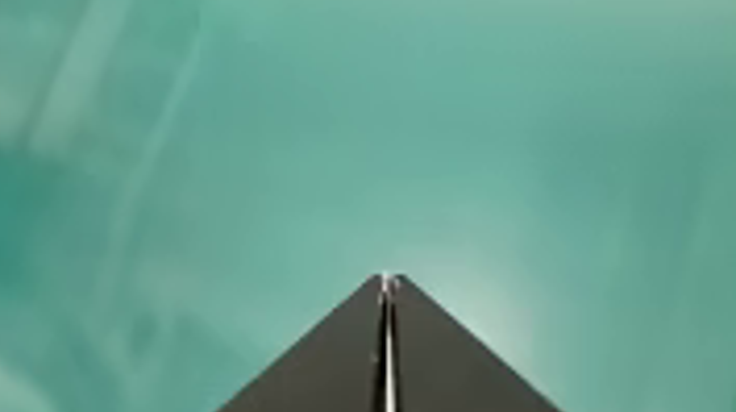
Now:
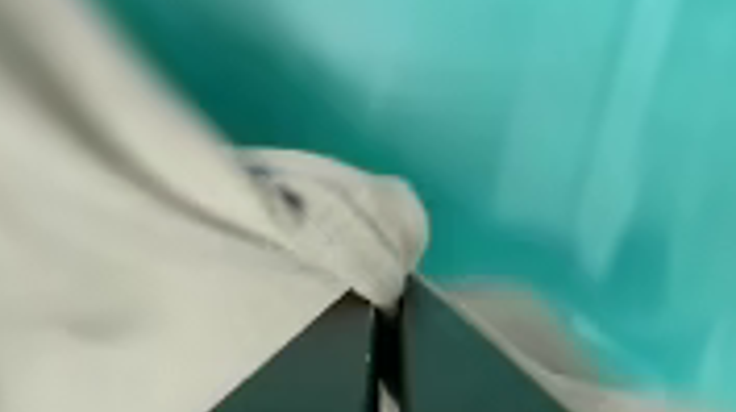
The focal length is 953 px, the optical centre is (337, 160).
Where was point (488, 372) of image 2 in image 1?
on the gripper
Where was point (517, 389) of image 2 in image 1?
on the gripper
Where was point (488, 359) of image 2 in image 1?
on the gripper
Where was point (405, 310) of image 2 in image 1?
on the gripper
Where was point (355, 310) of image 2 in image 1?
on the gripper
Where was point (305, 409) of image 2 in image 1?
on the gripper
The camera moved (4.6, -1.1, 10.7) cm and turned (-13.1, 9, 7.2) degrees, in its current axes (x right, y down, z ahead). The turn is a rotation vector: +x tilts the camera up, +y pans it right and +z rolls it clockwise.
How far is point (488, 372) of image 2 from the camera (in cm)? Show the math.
Match in image 1: it moves with the camera, so can't triangulate
Depth ≈ 12.4 cm
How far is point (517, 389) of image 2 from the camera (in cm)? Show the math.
Match in image 1: it moves with the camera, so can't triangulate
Depth ≈ 11.9 cm
